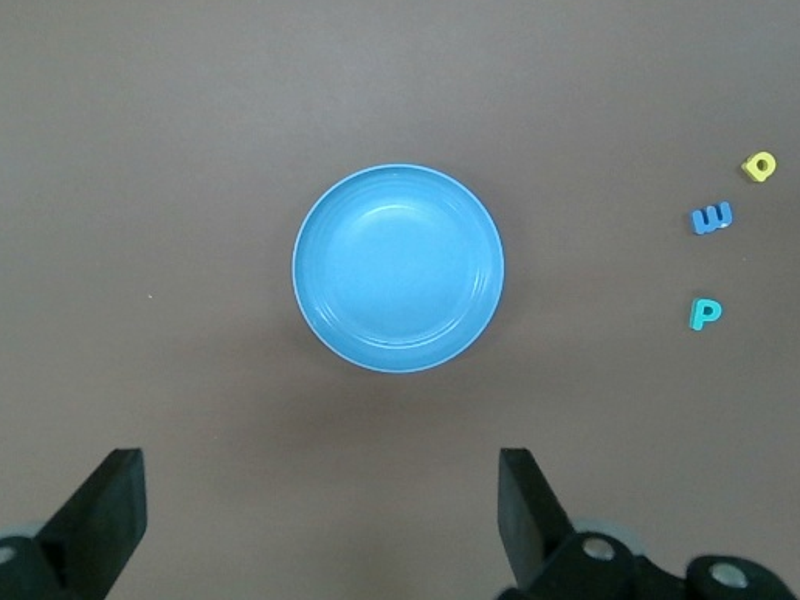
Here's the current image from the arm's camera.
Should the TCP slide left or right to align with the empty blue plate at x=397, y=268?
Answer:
Right.
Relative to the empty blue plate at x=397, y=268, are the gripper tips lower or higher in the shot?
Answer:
Lower.
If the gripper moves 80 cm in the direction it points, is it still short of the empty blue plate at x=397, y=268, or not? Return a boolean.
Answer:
False
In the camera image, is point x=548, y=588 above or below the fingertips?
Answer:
Below.
